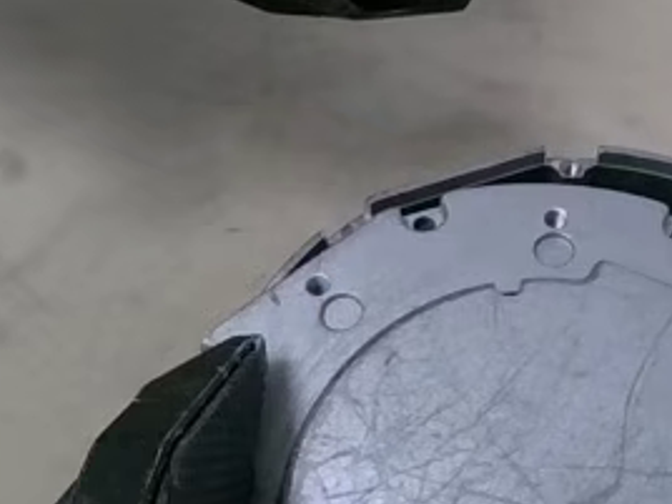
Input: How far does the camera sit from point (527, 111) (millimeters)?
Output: 169
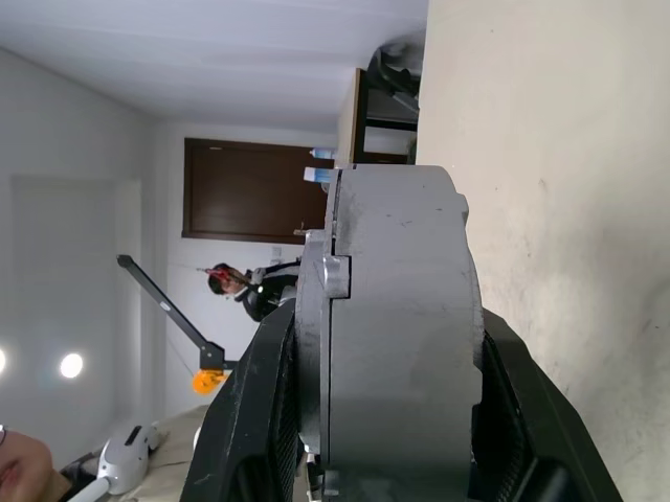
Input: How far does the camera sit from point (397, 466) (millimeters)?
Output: 69
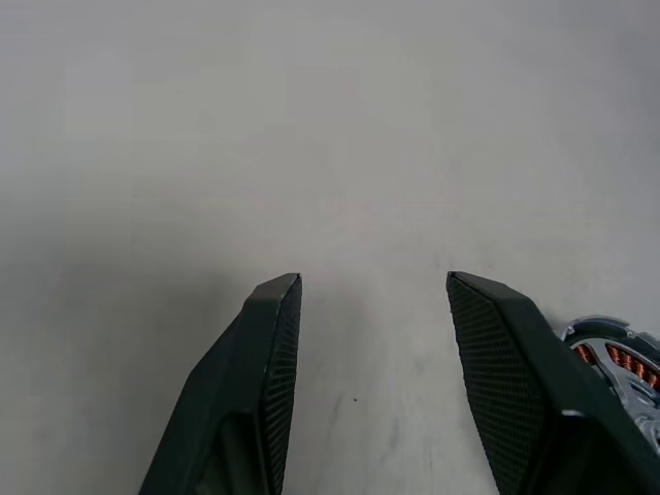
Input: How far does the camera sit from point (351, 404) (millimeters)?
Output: 118
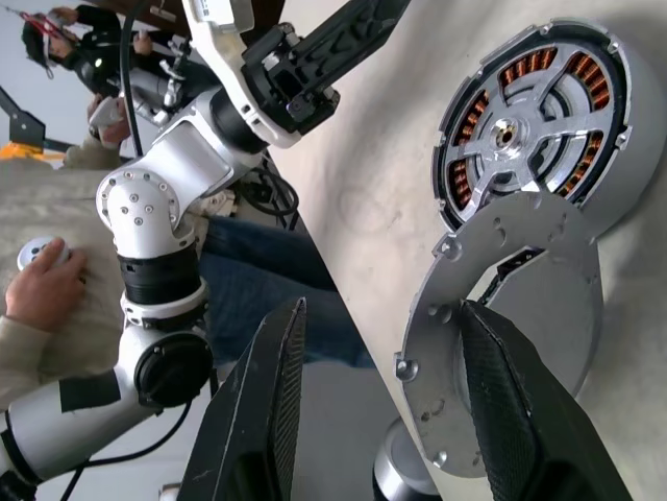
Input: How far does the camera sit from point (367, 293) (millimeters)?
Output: 296
